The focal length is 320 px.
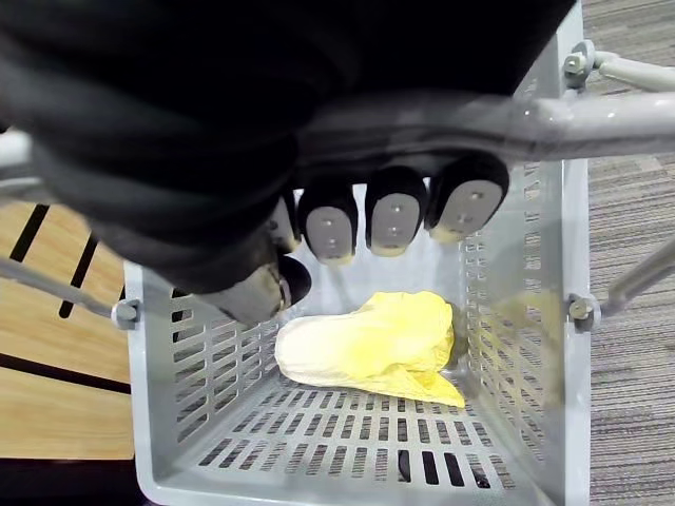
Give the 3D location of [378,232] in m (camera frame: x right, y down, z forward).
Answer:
(0.015, -0.010, 0.095)

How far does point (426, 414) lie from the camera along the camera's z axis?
273 millimetres

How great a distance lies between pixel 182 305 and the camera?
23.2 centimetres

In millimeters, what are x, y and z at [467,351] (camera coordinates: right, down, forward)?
(135, 84, 312)

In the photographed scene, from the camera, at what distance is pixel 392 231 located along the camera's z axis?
0.309 ft

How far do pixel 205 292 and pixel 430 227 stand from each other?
68 millimetres

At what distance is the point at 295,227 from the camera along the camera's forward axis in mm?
96

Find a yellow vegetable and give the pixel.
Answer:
(369, 342)

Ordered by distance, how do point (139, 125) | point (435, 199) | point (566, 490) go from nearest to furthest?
1. point (139, 125)
2. point (435, 199)
3. point (566, 490)

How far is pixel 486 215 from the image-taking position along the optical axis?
0.09 m

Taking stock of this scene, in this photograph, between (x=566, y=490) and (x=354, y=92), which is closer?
(x=354, y=92)

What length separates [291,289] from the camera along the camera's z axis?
11.2 centimetres

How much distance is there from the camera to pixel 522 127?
67 millimetres

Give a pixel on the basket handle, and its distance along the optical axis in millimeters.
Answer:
(622, 111), 64 millimeters

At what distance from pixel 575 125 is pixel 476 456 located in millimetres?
218

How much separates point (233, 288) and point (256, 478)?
18.8cm

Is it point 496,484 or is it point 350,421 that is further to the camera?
point 350,421

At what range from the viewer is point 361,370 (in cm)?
31.7

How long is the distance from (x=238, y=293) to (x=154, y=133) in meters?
0.05
